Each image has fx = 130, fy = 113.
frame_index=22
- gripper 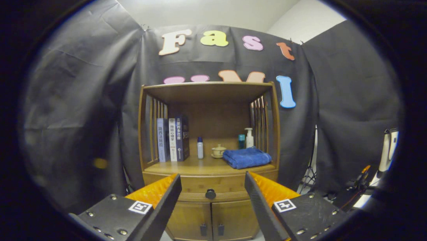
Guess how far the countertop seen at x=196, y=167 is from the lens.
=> It's about 51.1 cm away.
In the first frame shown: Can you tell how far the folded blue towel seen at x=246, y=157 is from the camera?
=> That's 47.6 cm.
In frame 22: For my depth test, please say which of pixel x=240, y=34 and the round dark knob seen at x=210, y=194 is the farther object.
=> Pixel x=240, y=34 is deeper.
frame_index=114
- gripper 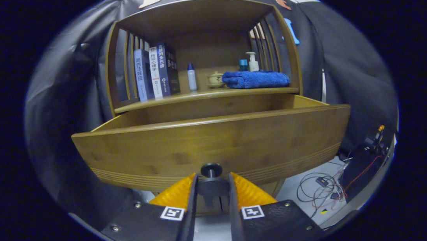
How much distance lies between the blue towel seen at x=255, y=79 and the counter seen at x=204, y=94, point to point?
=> Roughly 14.4 cm.
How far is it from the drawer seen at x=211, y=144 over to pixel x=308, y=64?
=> The distance is about 97.8 cm.
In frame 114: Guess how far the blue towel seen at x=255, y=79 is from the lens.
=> 30.5 cm.
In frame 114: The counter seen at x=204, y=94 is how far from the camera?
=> Maybe 28.8 cm.
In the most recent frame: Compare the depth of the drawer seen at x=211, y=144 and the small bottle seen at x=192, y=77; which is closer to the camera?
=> The drawer is closer.
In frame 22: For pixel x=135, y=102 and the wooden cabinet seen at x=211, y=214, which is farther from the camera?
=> Pixel x=135, y=102 is farther.
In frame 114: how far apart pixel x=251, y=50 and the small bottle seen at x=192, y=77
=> It's about 36.3 cm.
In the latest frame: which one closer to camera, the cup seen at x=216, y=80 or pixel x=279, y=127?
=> That's pixel x=279, y=127.
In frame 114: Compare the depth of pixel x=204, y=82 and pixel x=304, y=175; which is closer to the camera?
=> Pixel x=204, y=82, by the look of it.
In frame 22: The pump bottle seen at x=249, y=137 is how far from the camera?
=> I'd say 70.3 cm.
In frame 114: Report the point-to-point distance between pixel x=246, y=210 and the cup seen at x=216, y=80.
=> About 51.1 cm, straight-line.
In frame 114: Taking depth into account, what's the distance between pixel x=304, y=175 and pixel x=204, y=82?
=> Roughly 102.6 cm in a straight line.
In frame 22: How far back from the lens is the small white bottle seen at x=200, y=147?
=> The camera is 68.1 cm from the small white bottle seen at x=200, y=147.
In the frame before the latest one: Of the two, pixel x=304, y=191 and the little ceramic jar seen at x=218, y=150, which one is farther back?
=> I think pixel x=304, y=191.
